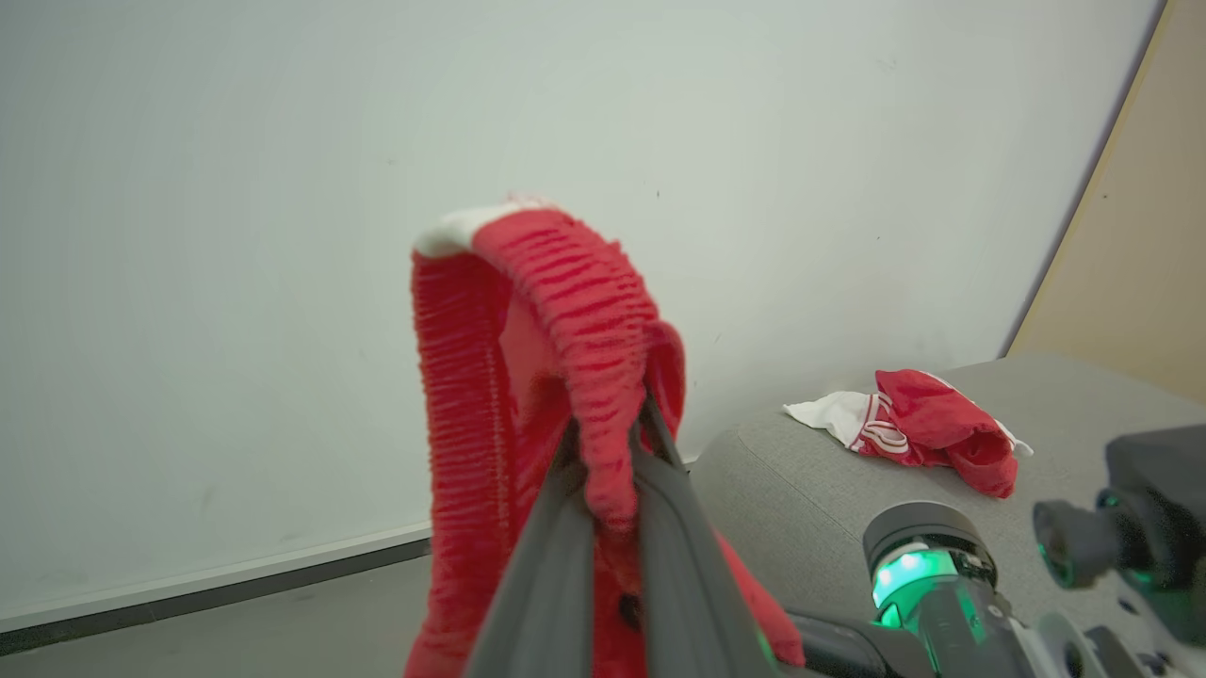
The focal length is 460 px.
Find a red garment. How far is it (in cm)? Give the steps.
Position in the image: (956, 439)
Endpoints: (934, 465), (957, 392)
Span in pixels = √((957 - 934)² + (465 - 392)²) = 77 px
Physical span ≈ 8.9 cm
Depth = focal length · physical span / span in pixels = 460 · 8.9 / 77 = 53.2 cm
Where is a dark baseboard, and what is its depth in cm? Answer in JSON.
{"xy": [115, 622], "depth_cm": 57.8}
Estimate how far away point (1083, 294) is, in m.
1.184
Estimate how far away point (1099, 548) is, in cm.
9.1
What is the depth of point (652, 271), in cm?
71.8
